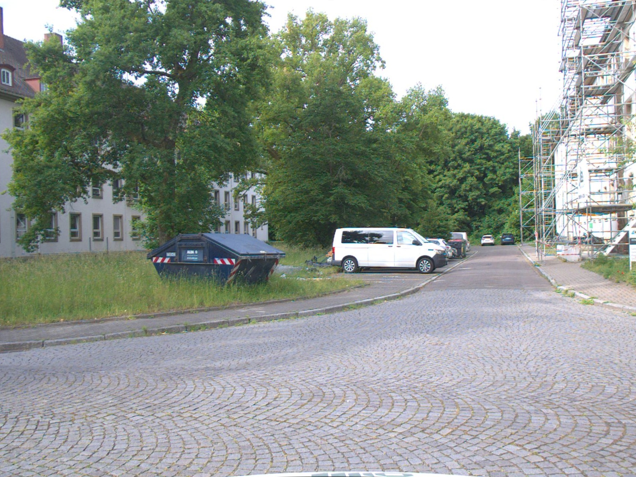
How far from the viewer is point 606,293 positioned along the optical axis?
15782 mm

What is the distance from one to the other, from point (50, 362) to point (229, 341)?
8.49 ft

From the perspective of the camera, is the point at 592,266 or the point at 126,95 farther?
the point at 126,95

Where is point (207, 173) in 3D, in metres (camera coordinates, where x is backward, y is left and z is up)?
(-37.94, 6.53, 3.64)

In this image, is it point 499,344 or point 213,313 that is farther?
point 213,313

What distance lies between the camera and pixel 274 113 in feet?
154

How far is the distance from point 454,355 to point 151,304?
8445mm

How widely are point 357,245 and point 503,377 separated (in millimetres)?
22171

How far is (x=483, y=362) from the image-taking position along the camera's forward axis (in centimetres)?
764

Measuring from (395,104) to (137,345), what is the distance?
150 ft

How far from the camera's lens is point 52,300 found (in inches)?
554

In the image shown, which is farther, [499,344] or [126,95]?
[126,95]

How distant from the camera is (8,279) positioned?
54.7ft

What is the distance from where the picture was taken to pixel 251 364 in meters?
8.12

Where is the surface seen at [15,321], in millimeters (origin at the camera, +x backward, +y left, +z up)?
(-12998, 6078, -1587)

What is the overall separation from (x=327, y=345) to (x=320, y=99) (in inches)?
1468

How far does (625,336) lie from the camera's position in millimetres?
9615

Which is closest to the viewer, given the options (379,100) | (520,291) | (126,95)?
(520,291)

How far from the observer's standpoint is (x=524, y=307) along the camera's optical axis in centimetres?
1357

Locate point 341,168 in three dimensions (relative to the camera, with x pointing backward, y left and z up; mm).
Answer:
(-44548, -1642, 4623)

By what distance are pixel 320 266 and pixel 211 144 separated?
25.8ft

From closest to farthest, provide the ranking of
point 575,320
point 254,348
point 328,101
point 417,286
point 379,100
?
point 254,348 → point 575,320 → point 417,286 → point 328,101 → point 379,100

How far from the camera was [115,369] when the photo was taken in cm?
801
